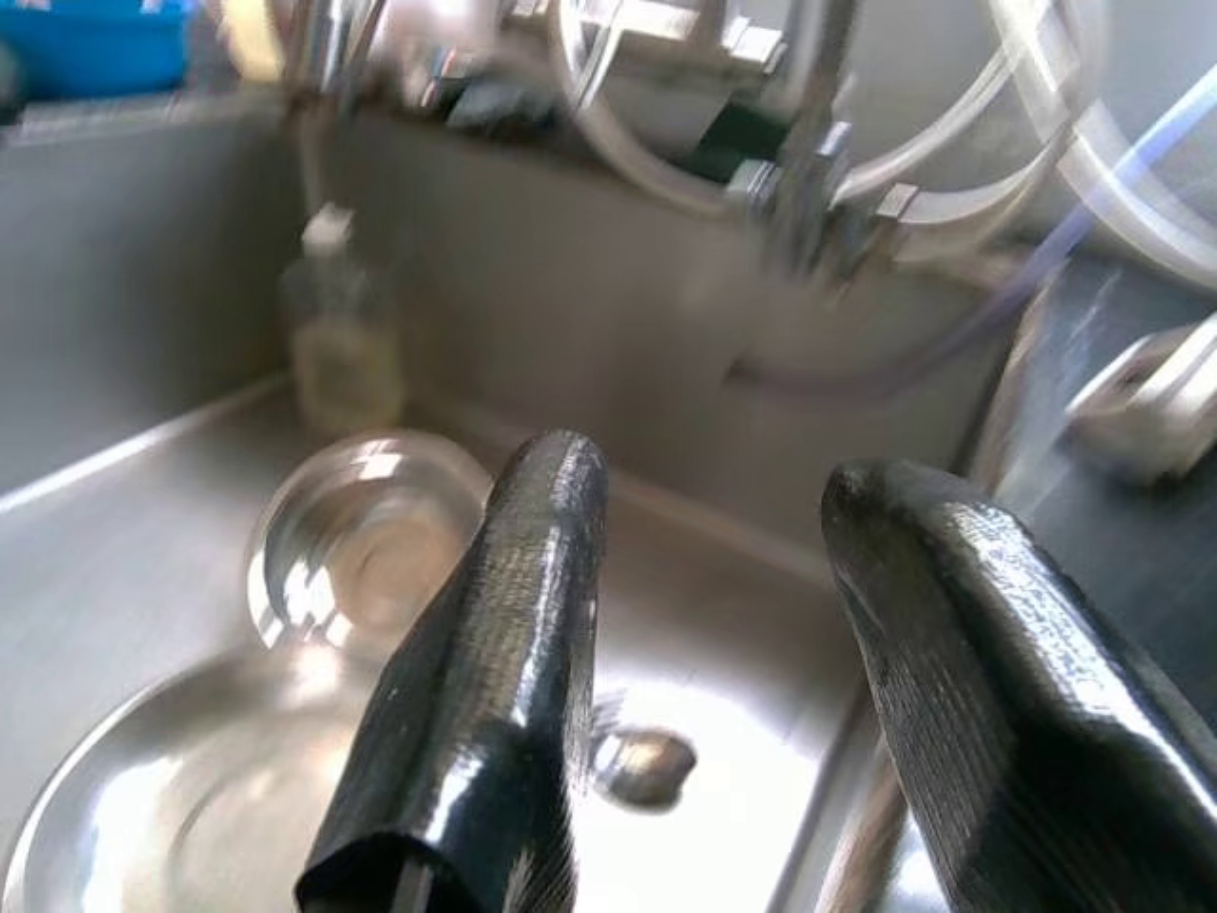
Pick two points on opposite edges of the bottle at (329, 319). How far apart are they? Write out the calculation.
Real span ≈ 7.5 cm
Endpoints: (290, 325), (394, 311)
Span in pixels = sqrt((394 - 290)^2 + (325 - 311)^2) = 105 px
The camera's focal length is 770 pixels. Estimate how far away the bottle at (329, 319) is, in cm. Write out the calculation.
Distance = focal length * real span / span in pixels = 770 * 7.5 / 105 = 55.0 cm
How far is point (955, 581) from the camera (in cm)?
6.6
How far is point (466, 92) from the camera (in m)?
0.519
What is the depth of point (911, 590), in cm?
7.2
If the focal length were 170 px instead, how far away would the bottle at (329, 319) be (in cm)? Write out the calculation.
Distance = focal length * real span / span in pixels = 170 * 7.5 / 105 = 12.1 cm
